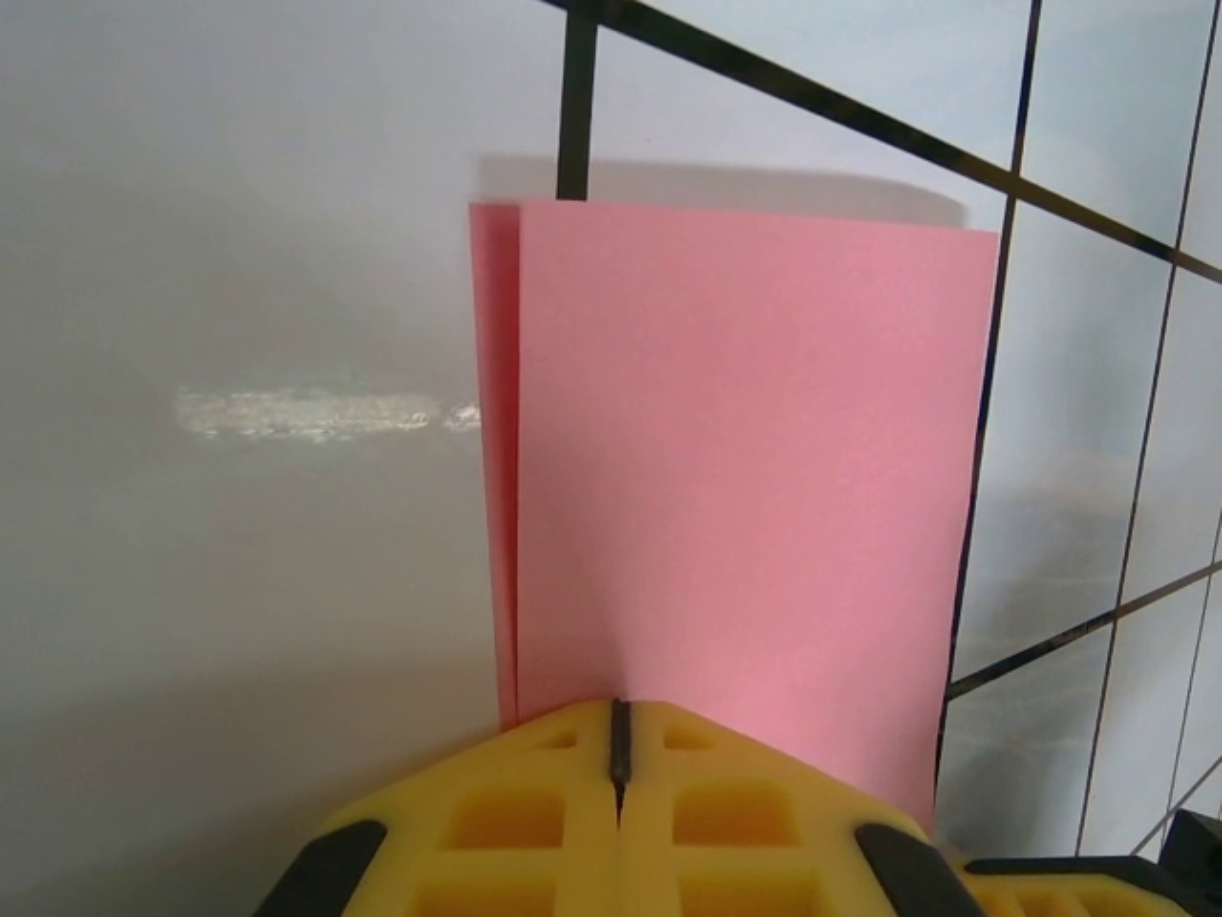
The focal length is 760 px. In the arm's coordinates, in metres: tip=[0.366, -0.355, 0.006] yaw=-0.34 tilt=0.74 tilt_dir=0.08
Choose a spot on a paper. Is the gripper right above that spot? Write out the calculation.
Paper: at (749, 386)
Where the gripper would land: (607, 731)
Gap right in the picture ≈ 0.024 m
Gap up in the picture ≈ 0.041 m
Picture right, in the arm's axes = (cos(yaw), sin(yaw)) = (cos(-0.34), sin(-0.34)) = (0.943, -0.333)
Picture up, in the arm's axes = (-sin(yaw), cos(yaw)) = (0.333, 0.943)
Move = gap right × picture right + gap up × picture up = 0.024 × (0.943, -0.333) + 0.041 × (0.333, 0.943) = (0.036, 0.031) m
Goal = tip + move = (0.366, -0.355) + (0.036, 0.031) = (0.402, -0.324) m
Length of the move = √(0.036² + 0.031²) = 0.048 m
Lined up (within 0.02 m)? 0.048 ≥ 0.02, so no
